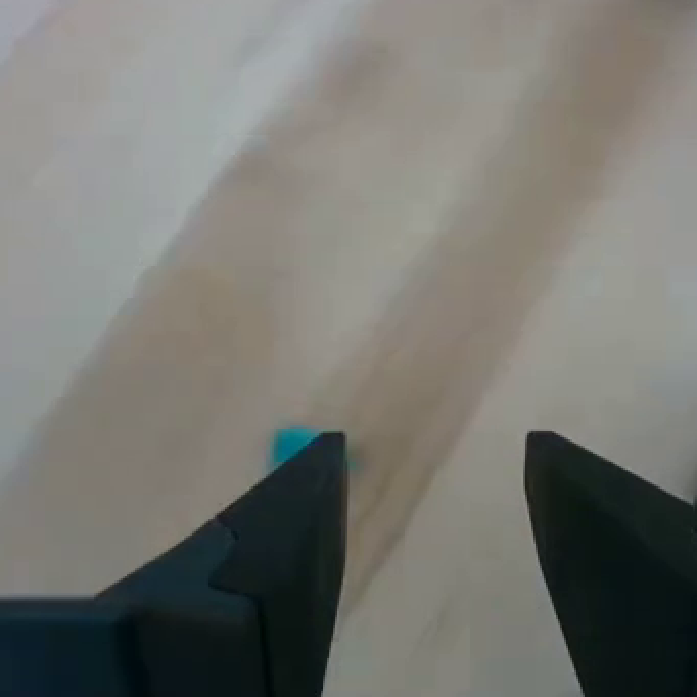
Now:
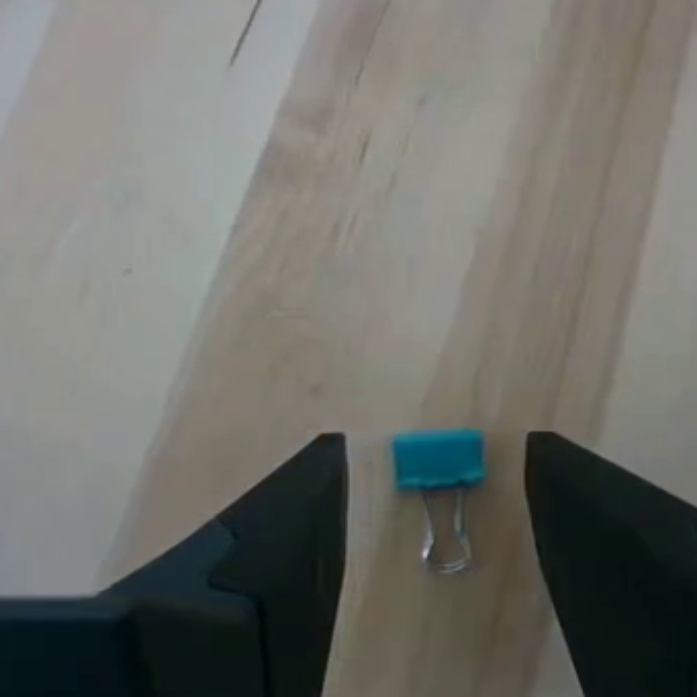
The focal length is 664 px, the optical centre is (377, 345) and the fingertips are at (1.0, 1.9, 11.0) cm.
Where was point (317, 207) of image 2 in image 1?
[269, 212]
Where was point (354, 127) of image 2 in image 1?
[322, 158]
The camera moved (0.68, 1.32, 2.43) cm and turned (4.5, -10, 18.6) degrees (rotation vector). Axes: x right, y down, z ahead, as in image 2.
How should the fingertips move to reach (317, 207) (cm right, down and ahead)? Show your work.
In image 1: (269, 212)
Lens distortion: small
Corrected for the turn = (269, 212) rotated by (-4.5, 10, -18.6) degrees = (357, 288)
Parallax in y = 288 - 207 = 81 px
Pixels from centre = 288 - 345 = -57 px
Depth = (focal length * move down - pixels from centre * move ahead) / parallax = (664 * 1.32 - (-57) * 2.43) / 81 = (876.48 - (-138.51)) / 81 = 1014.99 / 81 = 12.5 cm
Right of the camera = (x - centre x) * depth / focal length = (317 - 377) * 12.5 / 664 = -1.1 cm
Down from the camera = (y - centre y) * depth / focal length = (207 - 345) * 12.5 / 664 = -2.6 cm
Offset = (right, down, depth) - fingertips = (-1.1, -2.6, 12.5) - (1.0, 1.9, 11.0) = (-2.1, -4.5, 1.5) cm
Between the fingers? no
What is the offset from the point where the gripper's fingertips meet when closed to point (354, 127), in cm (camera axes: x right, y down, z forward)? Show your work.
In image 1: (322, 158)
Lens distortion: small
Corrected for the turn = (322, 158) rotated by (-4.5, 10, -18.6) degrees = (389, 221)
Parallax in y = 221 - 127 = 94 px
Pixels from centre = 221 - 345 = -124 px
Depth = (focal length * move down - pixels from centre * move ahead) / parallax = (664 * 1.32 - (-124) * 2.43) / 94 = (876.48 - (-301.32)) / 94 = 1177.8 / 94 = 12.5 cm
Right of the camera = (x - centre x) * depth / focal length = (354 - 377) * 12.5 / 664 = -0.4 cm
Down from the camera = (y - centre y) * depth / focal length = (127 - 345) * 12.5 / 664 = -4.1 cm
Offset = (right, down, depth) - fingertips = (-0.4, -4.1, 12.5) - (1.0, 1.9, 11.0) = (-1.4, -6.0, 1.5) cm
Between the fingers? no
